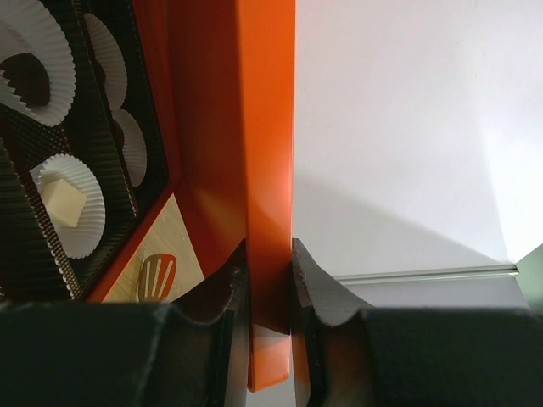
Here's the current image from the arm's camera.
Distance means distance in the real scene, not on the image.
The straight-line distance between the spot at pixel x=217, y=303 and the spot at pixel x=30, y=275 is 6.8 in.
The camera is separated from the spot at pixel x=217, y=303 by 3.1 in.
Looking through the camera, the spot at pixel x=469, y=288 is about 43.1 in away.
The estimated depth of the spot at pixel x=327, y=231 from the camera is 33.6 in.
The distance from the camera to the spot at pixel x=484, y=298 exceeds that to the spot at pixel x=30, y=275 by 35.1 in.
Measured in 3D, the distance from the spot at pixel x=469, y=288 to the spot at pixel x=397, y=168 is 27.6 in.
